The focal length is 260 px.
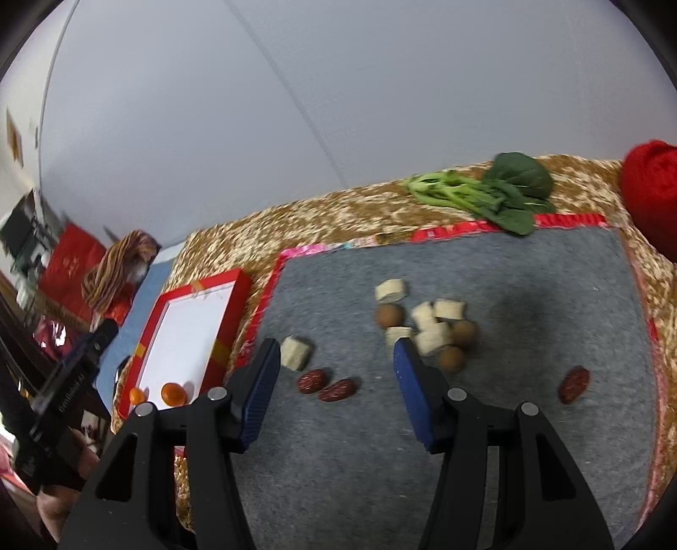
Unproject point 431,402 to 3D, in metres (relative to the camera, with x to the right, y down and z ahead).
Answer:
(0.030, 0.039, 0.072)

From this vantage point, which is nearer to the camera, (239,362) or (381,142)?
(239,362)

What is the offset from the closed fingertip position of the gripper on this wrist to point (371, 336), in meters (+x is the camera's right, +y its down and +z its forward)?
(0.031, 0.016, 0.103)

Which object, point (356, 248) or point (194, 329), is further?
point (194, 329)

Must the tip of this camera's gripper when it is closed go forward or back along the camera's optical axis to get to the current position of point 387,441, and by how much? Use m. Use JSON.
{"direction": "forward", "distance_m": 0.037}

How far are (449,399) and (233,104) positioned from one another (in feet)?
1.394

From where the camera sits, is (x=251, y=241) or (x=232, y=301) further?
(x=251, y=241)

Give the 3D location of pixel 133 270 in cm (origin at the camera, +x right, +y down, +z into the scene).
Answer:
(-64.9, -2.9, 65.0)

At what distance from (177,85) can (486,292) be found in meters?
0.511

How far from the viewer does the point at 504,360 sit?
0.539 feet

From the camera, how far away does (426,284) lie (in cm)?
23.4

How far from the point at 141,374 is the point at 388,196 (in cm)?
52.4

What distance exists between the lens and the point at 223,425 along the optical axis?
6.4 centimetres

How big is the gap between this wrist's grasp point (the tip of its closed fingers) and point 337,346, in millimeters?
114

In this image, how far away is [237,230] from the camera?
47.1 centimetres

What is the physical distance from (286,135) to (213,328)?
0.301 m

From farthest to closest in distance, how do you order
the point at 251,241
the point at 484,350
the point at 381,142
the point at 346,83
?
the point at 251,241
the point at 381,142
the point at 346,83
the point at 484,350

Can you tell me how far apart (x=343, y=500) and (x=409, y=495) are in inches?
1.96

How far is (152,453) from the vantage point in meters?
0.045

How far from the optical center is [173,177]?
45.0 cm

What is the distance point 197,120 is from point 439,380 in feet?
1.558

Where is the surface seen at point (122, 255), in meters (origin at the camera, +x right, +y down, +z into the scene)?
(-0.650, -0.073, 0.594)

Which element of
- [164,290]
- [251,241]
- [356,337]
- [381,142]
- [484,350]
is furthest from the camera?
[164,290]

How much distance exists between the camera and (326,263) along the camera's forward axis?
0.301m

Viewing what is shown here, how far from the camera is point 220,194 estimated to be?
0.467m

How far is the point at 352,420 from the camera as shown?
19.0 centimetres

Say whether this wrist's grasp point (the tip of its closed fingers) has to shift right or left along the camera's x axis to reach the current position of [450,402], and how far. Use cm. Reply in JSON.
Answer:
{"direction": "right", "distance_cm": 3.5}
